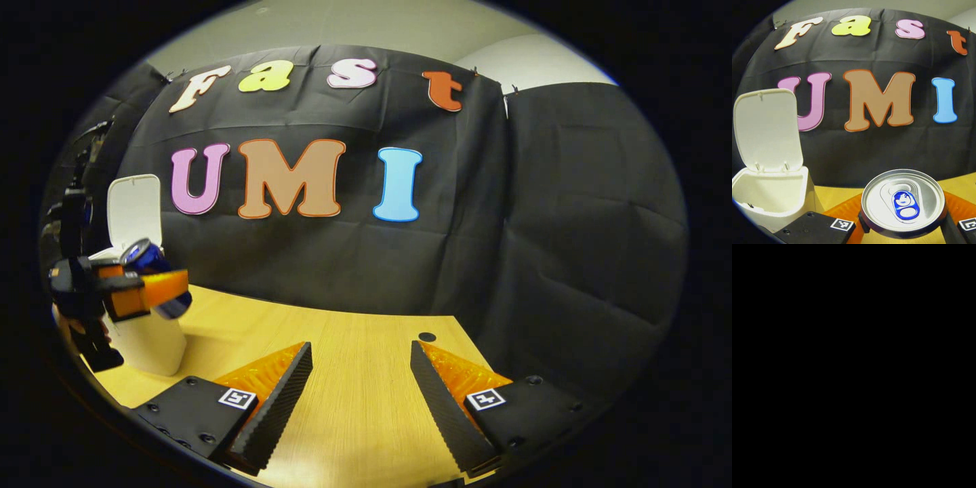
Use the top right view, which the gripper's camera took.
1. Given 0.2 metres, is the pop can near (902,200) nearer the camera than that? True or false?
True.
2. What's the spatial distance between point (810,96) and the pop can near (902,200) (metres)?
About 0.608 metres.
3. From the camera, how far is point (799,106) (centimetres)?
About 60.7 centimetres.
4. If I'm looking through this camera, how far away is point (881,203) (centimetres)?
About 8.6 centimetres.
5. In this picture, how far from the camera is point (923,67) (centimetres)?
About 53.5 centimetres.
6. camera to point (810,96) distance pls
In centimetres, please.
About 59.7 centimetres.
